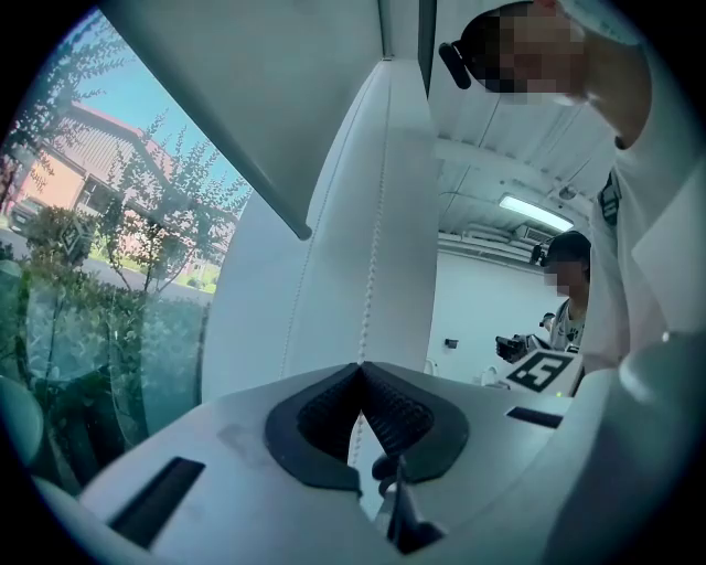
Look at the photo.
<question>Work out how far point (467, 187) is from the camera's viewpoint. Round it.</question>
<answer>152 cm</answer>
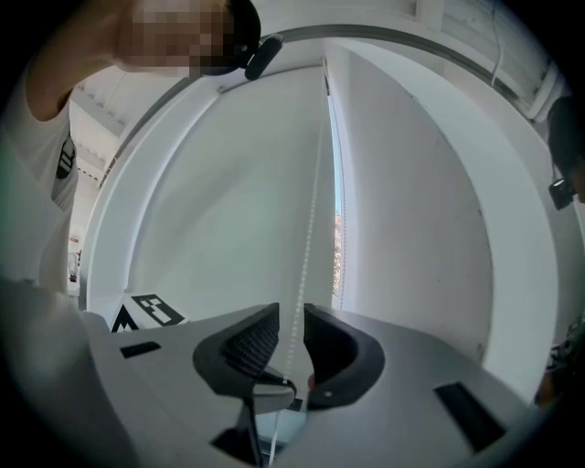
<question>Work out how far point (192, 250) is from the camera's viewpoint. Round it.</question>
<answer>28 cm</answer>
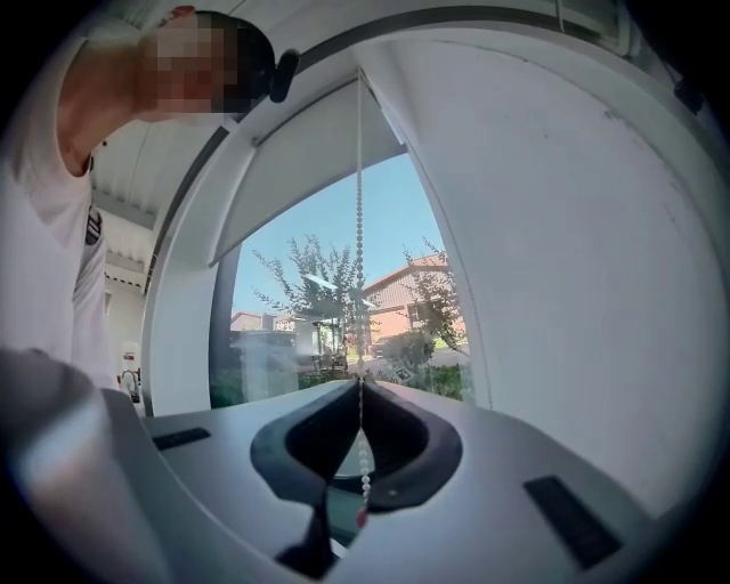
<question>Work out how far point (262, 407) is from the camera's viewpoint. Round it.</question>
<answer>7 cm</answer>
